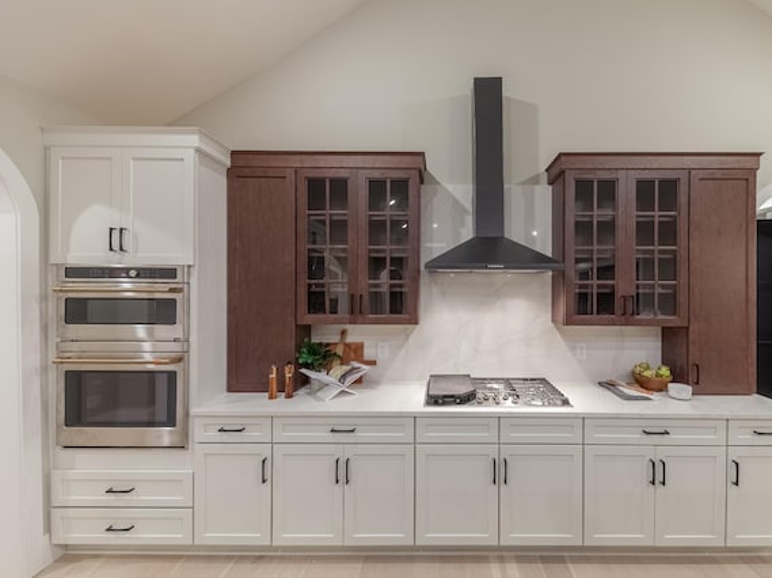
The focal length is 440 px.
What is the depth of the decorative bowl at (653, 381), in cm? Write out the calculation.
Edges: (632, 376), (670, 381)
Actual span ≈ 26.3 cm
Span in pixels = √((670 − 632)² + (381 − 376)²) = 38 px
Distance = focal length × actual span / span in pixels = 440 × 26.3 / 38 = 304.5 cm
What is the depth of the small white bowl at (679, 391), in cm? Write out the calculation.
Edges: (666, 391), (692, 391)
Actual span ≈ 16.6 cm
Span in pixels = 692 − 666 = 26 px
Distance = focal length × actual span / span in pixels = 440 × 16.6 / 26 = 280.9 cm
